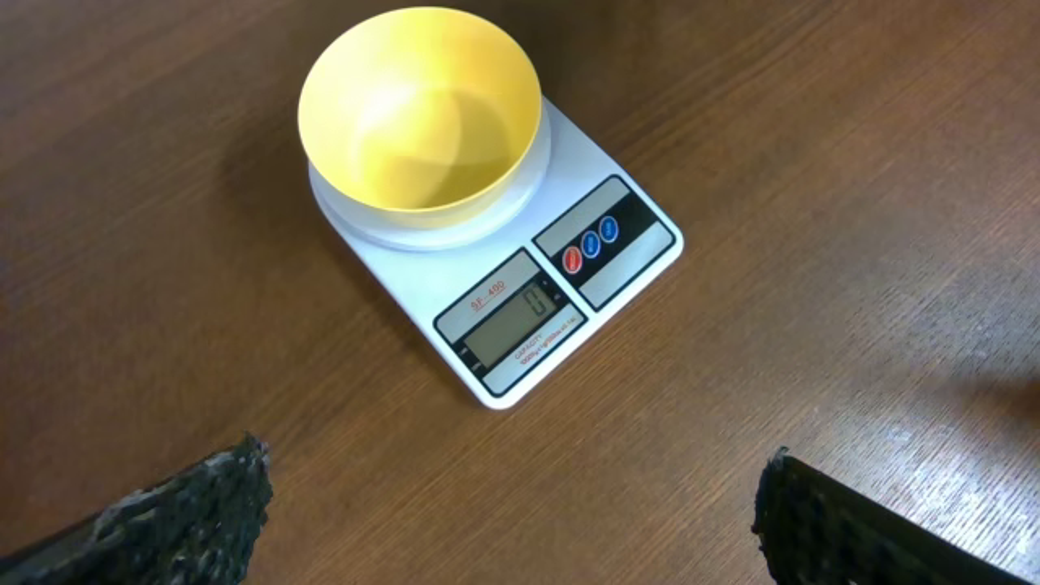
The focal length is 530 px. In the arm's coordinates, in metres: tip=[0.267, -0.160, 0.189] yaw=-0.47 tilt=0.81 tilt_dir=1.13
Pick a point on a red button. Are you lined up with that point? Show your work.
Red button: pixel (572, 254)
Where the gripper would land if lowered straight down: (526, 484)
Error right in the picture ≈ 0.026 m
Error up in the picture ≈ 0.124 m
Picture right, in the arm's axes = (cos(yaw), sin(yaw)) = (cos(-0.47), sin(-0.47)) = (0.892, -0.453)
Picture up, in the arm's axes = (-sin(yaw), cos(yaw)) = (0.453, 0.892)
Move = error right × picture right + error up × picture up = 0.026 × (0.892, -0.453) + 0.124 × (0.453, 0.892) = (0.079, 0.099) m
Goal = tip + move = (0.267, -0.160) + (0.079, 0.099) = (0.346, -0.061) m
Length of the move = √(0.079² + 0.099²) = 0.127 m
Lined up (within 0.02 m)? 0.127 ≥ 0.02, so no
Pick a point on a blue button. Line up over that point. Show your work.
Blue button: pixel (608, 225)
Where the gripper would land if lowered straight down: (526, 484)
Error right in the picture ≈ 0.046 m
Error up in the picture ≈ 0.143 m
Picture right, in the arm's axes = (cos(yaw), sin(yaw)) = (cos(-0.47), sin(-0.47)) = (0.892, -0.453)
Picture up, in the arm's axes = (-sin(yaw), cos(yaw)) = (0.453, 0.892)
Move = error right × picture right + error up × picture up = 0.046 × (0.892, -0.453) + 0.143 × (0.453, 0.892) = (0.106, 0.107) m
Goal = tip + move = (0.267, -0.160) + (0.106, 0.107) = (0.373, -0.053) m
Length of the move = √(0.106² + 0.107²) = 0.151 m
Lined up before the move (within 0.02 m)? 0.151 ≥ 0.02, so no
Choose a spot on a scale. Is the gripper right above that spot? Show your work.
Scale: pixel (507, 283)
Where the gripper would land if lowered straight down: (526, 484)
Error right in the picture ≈ -0.011 m
Error up in the picture ≈ 0.105 m
Picture right, in the arm's axes = (cos(yaw), sin(yaw)) = (cos(-0.47), sin(-0.47)) = (0.892, -0.453)
Picture up, in the arm's axes = (-sin(yaw), cos(yaw)) = (0.453, 0.892)
Move = error right × picture right + error up × picture up = -0.011 × (0.892, -0.453) + 0.105 × (0.453, 0.892) = (0.038, 0.099) m
Goal = tip + move = (0.267, -0.160) + (0.038, 0.099) = (0.305, -0.061) m
Length of the move = √(0.038² + 0.099²) = 0.106 m
Lined up (within 0.02 m)? 0.106 ≥ 0.02, so no
